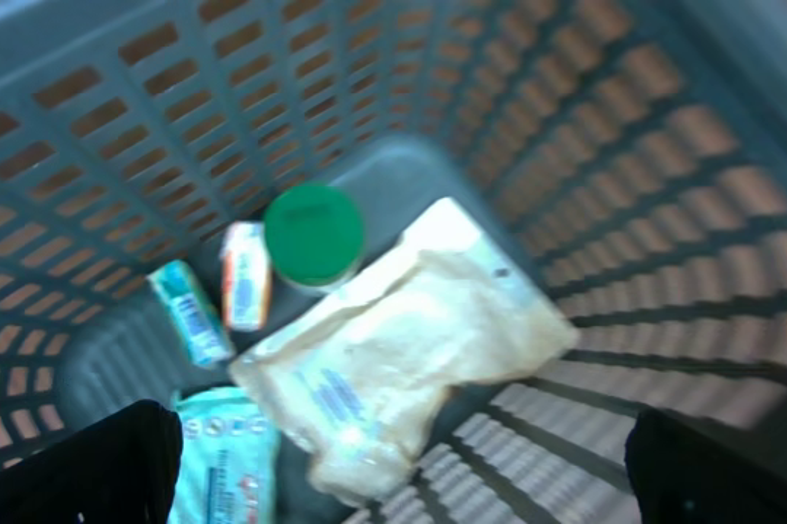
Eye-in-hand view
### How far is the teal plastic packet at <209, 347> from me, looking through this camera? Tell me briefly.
The camera sees the teal plastic packet at <209, 347> at a depth of 31.9 centimetres.

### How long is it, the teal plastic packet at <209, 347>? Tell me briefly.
A ruler laid along the teal plastic packet at <209, 347> would read about 7.6 centimetres.

